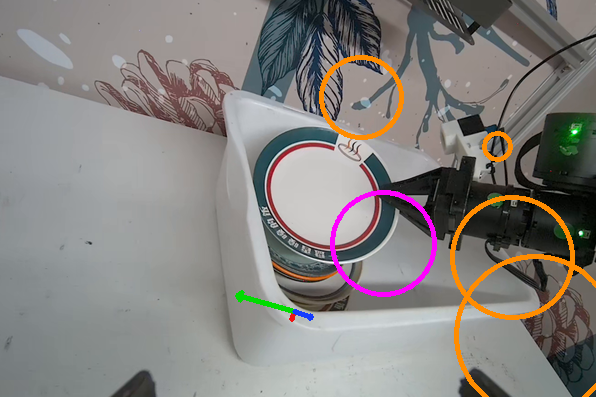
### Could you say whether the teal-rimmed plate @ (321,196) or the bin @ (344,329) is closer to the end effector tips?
bin

